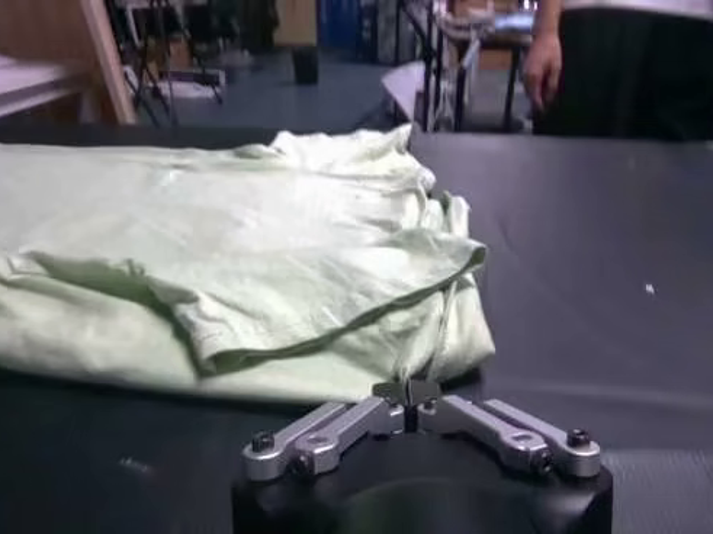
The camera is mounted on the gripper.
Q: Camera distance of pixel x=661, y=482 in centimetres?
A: 18.8 centimeters.
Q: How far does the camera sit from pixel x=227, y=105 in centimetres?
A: 423.7 centimeters.
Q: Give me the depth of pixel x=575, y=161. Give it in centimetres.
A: 51.8 centimeters.
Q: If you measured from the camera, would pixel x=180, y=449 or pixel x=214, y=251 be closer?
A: Pixel x=180, y=449.
